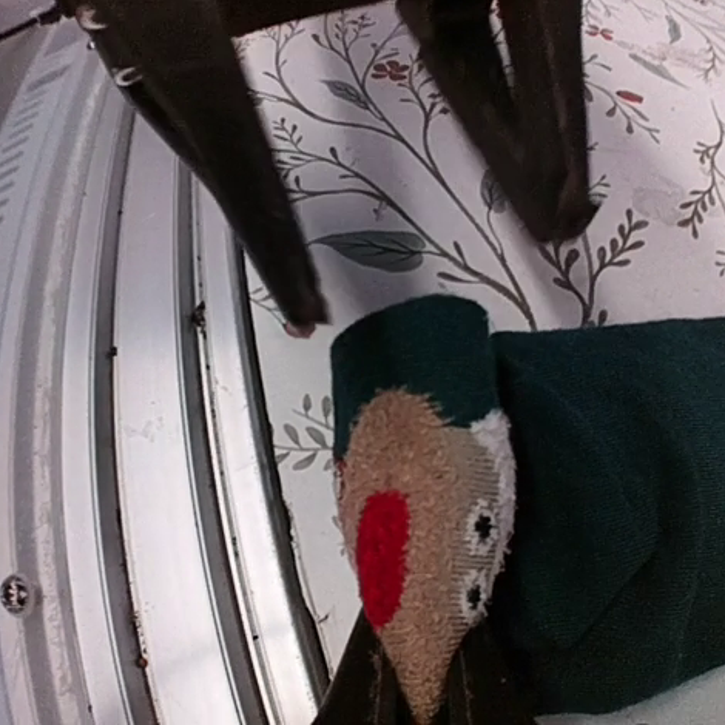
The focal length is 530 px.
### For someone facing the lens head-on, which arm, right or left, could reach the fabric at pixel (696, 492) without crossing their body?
left

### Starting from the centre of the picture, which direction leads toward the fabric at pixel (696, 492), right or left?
right

